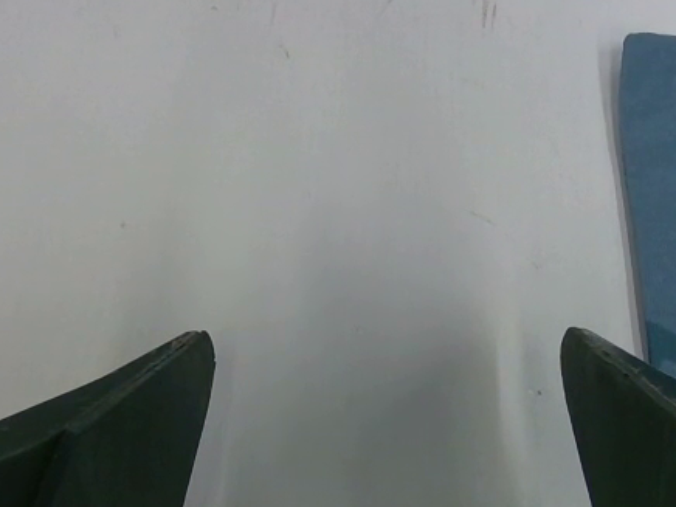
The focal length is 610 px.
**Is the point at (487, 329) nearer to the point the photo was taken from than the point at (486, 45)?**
yep

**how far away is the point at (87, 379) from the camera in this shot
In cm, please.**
18.3 cm

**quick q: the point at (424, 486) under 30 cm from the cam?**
yep

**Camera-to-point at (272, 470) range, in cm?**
16.8 cm

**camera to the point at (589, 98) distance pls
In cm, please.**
21.3 cm

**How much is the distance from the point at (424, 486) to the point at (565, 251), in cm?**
8.5 cm

